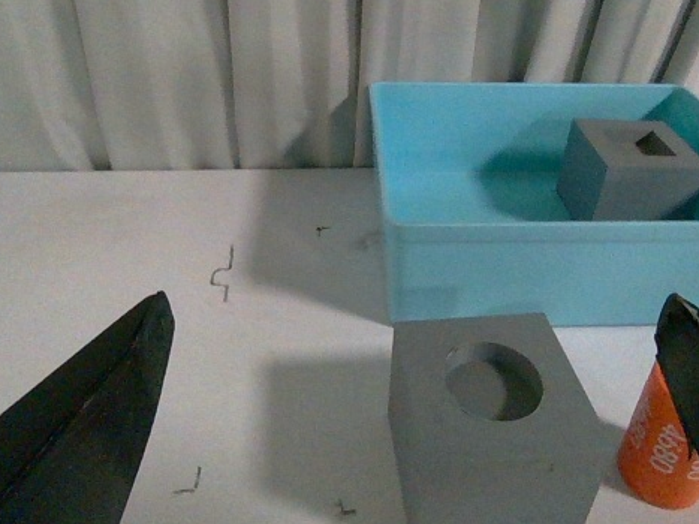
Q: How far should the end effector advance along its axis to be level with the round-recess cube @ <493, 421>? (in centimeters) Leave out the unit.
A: 11.1
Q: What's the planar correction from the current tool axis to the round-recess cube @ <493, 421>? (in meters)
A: right by 0.061, down by 0.176
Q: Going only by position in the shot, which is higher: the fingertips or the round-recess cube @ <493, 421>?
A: the fingertips
